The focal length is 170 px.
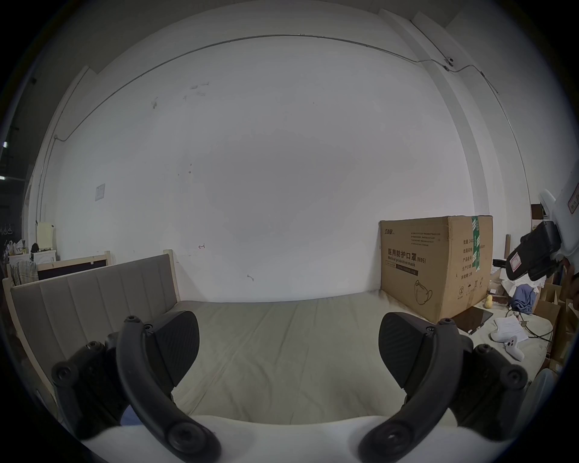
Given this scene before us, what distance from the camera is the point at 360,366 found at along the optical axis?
1.390 feet

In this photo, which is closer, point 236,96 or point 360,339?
point 360,339

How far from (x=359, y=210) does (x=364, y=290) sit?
1.881 ft

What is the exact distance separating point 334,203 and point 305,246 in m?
0.347

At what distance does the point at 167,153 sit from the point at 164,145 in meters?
0.099

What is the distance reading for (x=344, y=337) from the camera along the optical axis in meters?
0.613

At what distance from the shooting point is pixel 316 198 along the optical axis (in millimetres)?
1107

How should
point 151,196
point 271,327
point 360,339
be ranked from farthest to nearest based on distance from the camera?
point 151,196 > point 271,327 > point 360,339

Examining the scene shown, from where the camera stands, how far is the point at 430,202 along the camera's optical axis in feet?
3.698

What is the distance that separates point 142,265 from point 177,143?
0.949 metres

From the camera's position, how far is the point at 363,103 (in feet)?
3.595

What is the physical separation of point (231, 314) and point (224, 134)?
1.224 metres

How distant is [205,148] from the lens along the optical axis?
3.506ft

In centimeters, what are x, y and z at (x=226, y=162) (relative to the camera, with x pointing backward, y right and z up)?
(-107.9, -44.4, 48.8)

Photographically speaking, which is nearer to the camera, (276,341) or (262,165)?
(276,341)

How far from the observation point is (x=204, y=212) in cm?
108.0

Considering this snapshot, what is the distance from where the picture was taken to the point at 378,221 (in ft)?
3.684

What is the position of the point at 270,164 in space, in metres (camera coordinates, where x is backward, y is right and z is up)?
(-1.092, -0.127, 0.455)

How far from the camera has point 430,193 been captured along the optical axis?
3.688 feet

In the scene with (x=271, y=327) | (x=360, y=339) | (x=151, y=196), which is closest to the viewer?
(x=360, y=339)

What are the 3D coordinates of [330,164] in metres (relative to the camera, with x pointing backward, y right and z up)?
(-1.105, 0.277, 0.469)

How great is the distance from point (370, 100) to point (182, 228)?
6.034ft

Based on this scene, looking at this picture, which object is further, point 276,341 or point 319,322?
point 319,322
